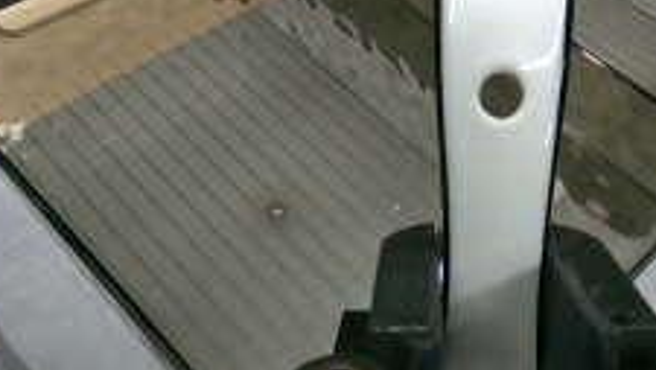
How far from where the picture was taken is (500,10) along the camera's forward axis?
7.8cm

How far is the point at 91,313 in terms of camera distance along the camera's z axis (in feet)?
0.864

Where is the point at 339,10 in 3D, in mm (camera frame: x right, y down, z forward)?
(7, -80, 299)

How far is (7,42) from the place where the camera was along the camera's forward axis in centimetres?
30.1

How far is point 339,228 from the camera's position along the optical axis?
28.5 centimetres

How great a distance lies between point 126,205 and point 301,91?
10.1 cm

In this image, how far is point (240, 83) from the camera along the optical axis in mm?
333

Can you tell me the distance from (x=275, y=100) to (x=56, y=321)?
14.0cm

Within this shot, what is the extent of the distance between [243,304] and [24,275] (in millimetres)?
87

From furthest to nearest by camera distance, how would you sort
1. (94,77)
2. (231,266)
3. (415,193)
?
(94,77) > (415,193) > (231,266)

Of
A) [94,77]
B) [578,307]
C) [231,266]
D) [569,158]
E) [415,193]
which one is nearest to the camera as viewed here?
[578,307]

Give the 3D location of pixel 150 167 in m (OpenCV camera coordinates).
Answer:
(-0.078, -0.007, 0.303)

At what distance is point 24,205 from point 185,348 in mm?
97

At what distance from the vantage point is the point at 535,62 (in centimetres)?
8.0

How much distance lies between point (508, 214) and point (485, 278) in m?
0.010

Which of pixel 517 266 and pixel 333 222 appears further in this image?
pixel 333 222

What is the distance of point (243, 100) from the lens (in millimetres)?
327

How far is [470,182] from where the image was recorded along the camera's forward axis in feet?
0.284

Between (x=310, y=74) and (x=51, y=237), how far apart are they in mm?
143

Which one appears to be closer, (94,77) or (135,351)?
(135,351)

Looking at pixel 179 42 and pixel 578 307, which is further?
pixel 179 42

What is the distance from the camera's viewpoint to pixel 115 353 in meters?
0.254

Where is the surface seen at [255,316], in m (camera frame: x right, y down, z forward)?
(-0.028, 0.054, 0.261)
